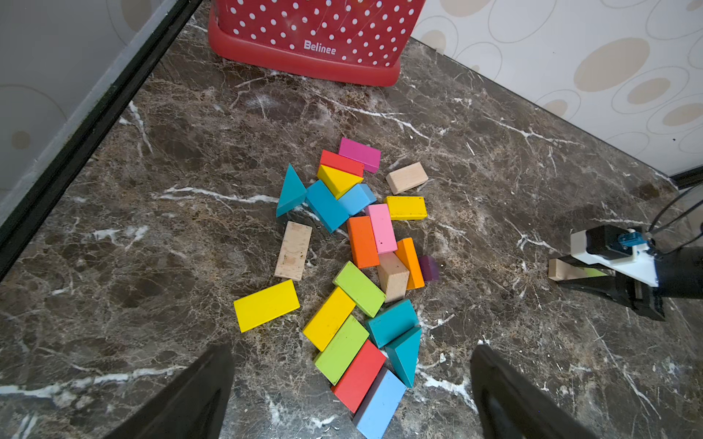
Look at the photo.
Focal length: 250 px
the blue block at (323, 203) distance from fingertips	22.3 centimetres.
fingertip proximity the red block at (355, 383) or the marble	The red block.
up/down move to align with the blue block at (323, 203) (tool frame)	Down by 3.3 centimetres.
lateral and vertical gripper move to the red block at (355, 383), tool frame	Right by 0.7 centimetres / down by 17.0 centimetres.
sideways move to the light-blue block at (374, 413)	Right by 2.7 centimetres.
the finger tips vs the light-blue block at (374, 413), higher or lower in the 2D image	Higher.
